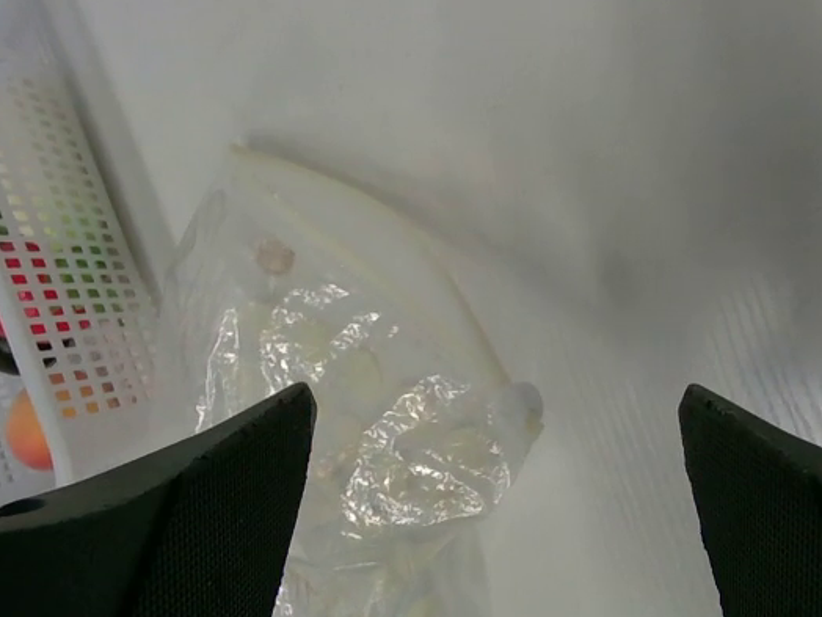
If the gripper were to line up with the orange peach, would it shift left or right? Tell me briefly.
My answer: left.
would 30 cm of forward travel leave the gripper short of the orange peach
No.
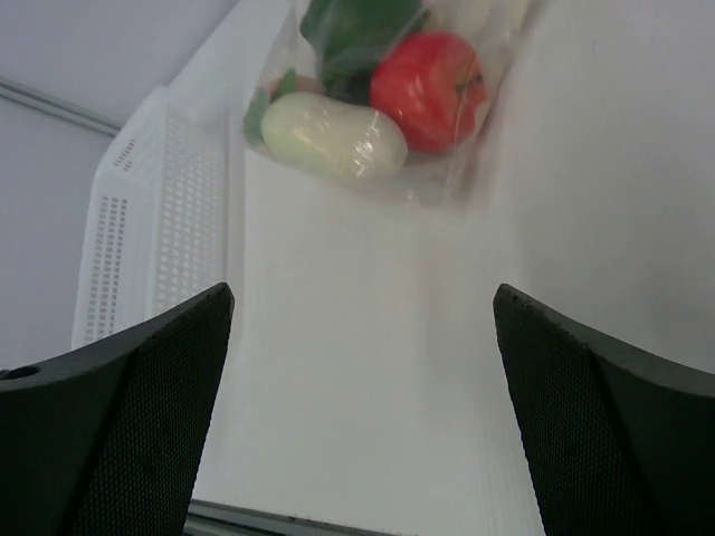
If the gripper were to line up with the white perforated tray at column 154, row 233, would it shift left or right? Tell me briefly.
My answer: left.
would 15 cm of forward travel leave the gripper short of the white perforated tray
Yes.
